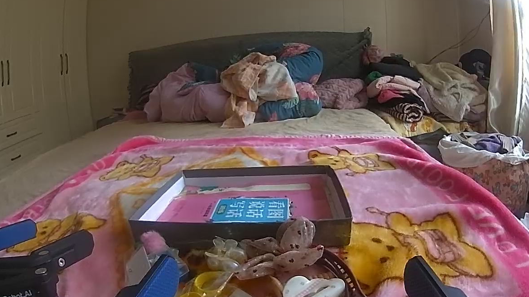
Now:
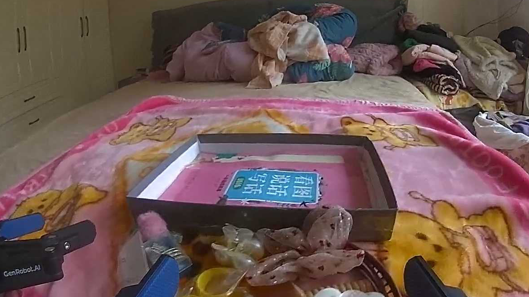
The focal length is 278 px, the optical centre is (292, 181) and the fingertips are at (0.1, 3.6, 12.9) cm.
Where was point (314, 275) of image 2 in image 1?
[286, 269]
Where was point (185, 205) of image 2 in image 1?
[179, 225]
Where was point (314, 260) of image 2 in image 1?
[285, 257]
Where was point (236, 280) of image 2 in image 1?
[226, 278]
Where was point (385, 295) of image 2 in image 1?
[343, 280]
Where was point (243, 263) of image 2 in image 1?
[230, 267]
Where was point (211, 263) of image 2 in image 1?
[205, 269]
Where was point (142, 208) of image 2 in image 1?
[143, 228]
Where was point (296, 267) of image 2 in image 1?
[272, 263]
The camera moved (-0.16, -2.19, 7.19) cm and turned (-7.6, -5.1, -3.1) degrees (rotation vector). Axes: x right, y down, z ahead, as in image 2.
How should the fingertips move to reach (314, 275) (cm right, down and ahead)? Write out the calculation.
Same point in image 1: (286, 269)
Lens distortion: small
With the camera's turn undone = (286, 269) rotated by (7.6, 5.1, 3.1) degrees = (307, 230)
Disparity in y = 230 - 275 = -45 px
Pixels from centre = 230 - 181 = 49 px
Depth = (focal length * move down - pixels from centre * move ahead) / disparity = (278 * (-2.19) - 49 * 7.19) / (-45) = (-608.82 - 352.31) / (-45) = -961.13 / (-45) = 21.4 cm
Right of the camera ~ 1.7 cm
Down from the camera ~ 7.6 cm
Offset = (right, down, depth) - fingertips = (1.7, 7.6, 21.4) - (0.1, 3.6, 12.9) = (1.6, 4.0, 8.5) cm
Would closing now pinch that exact spot? no
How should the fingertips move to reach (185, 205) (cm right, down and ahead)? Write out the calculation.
Same point in image 1: (179, 225)
Lens distortion: too large to triangulate
Depth by eye ~ 27.4 cm
Right of the camera ~ -11.1 cm
Down from the camera ~ 2.5 cm
Offset = (right, down, depth) - fingertips = (-11.1, 2.5, 27.4) - (0.1, 3.6, 12.9) = (-11.2, -1.1, 14.5) cm
Would closing now pinch that exact spot? no
